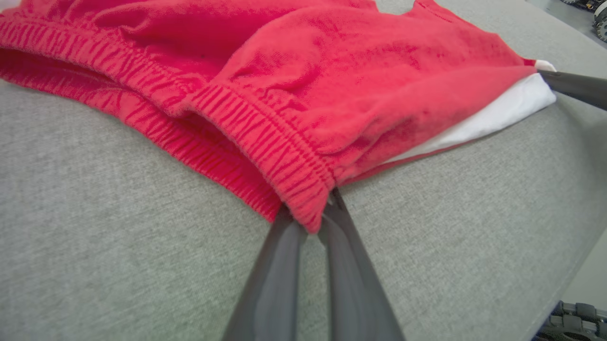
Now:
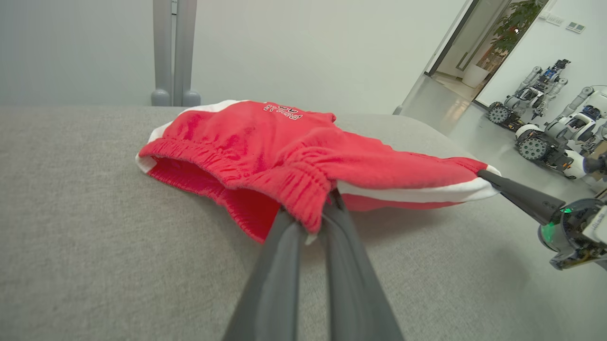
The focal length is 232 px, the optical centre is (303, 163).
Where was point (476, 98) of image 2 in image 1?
out of view
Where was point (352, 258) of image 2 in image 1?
on the gripper
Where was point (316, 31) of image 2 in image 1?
out of view
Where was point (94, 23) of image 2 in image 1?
out of view
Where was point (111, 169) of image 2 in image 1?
out of view
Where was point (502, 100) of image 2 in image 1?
out of view
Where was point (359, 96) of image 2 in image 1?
out of view
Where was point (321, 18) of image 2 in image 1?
out of view
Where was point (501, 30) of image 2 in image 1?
out of view
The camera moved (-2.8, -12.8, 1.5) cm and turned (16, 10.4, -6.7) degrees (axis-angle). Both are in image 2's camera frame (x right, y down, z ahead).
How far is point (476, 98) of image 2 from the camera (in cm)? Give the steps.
Match in image 1: out of view, so can't triangulate
Depth ≈ 350.5 cm
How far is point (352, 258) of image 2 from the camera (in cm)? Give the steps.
Match in image 1: it moves with the camera, so can't triangulate
Depth ≈ 6.4 cm
